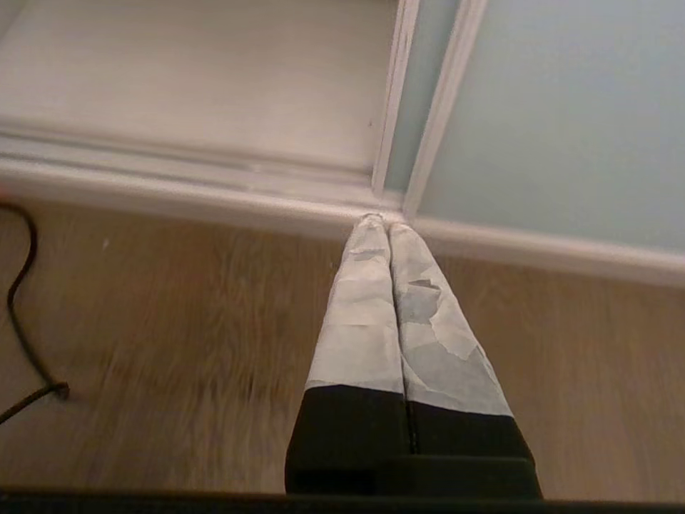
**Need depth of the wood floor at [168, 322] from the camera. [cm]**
about 69.1cm

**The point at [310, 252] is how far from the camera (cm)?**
about 75.0cm

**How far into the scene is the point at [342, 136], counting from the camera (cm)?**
about 75.7cm

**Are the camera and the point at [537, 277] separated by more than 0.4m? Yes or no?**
yes

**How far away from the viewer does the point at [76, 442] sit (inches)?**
about 24.2in

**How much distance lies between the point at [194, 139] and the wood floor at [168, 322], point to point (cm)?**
about 29.4cm

